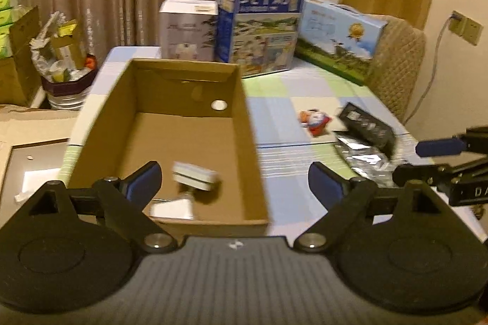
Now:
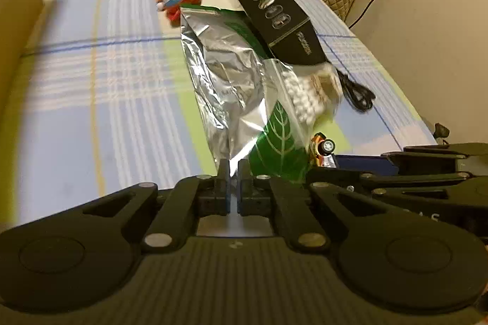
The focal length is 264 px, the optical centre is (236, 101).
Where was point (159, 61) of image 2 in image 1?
[313, 156]
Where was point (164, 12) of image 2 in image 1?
[306, 128]
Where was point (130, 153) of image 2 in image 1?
[312, 196]
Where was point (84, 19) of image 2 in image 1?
[264, 130]
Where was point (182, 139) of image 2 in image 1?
hidden
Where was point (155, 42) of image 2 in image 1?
[308, 146]
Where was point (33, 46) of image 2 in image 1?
hidden
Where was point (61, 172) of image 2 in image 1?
[282, 204]
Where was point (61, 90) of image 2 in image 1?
[269, 169]
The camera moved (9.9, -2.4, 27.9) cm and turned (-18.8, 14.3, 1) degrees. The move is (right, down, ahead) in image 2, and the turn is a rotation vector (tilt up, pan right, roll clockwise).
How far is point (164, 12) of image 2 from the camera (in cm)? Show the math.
In image 1: (306, 128)
Lens distortion: too large to triangulate
Estimated depth ≈ 30.2 cm
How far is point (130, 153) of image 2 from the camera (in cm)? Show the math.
In image 1: (312, 196)
Lens distortion: too large to triangulate
Estimated depth ≈ 18.3 cm
